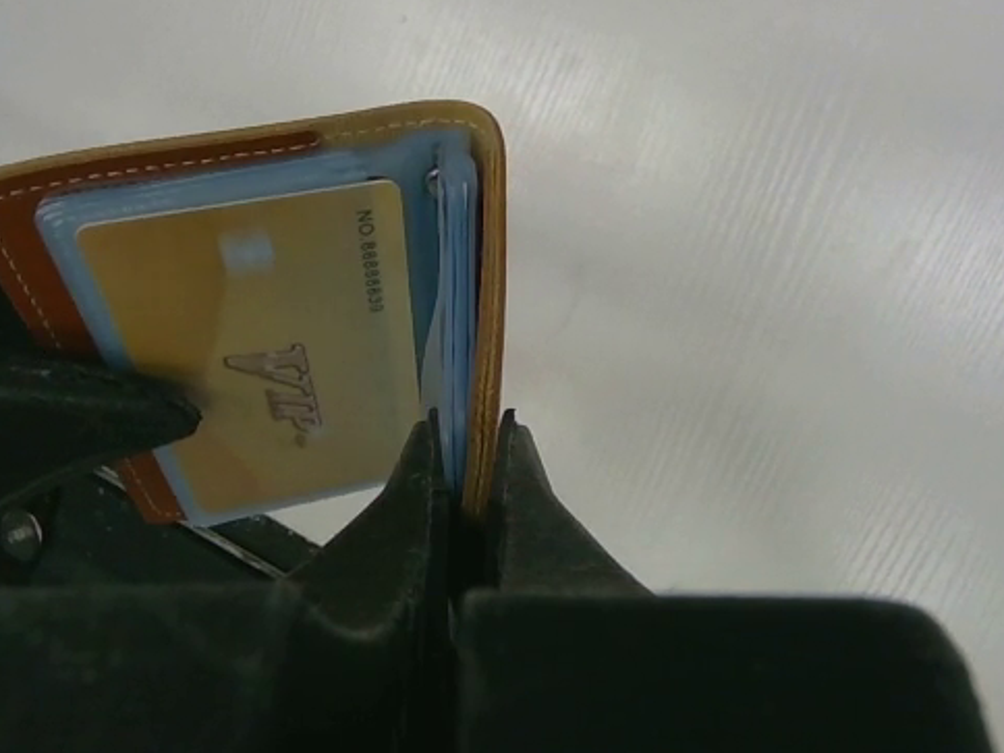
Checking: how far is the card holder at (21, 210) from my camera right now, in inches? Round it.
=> 5 in
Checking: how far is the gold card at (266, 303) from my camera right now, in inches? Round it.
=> 6 in
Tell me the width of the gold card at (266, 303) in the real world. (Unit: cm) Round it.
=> 5 cm
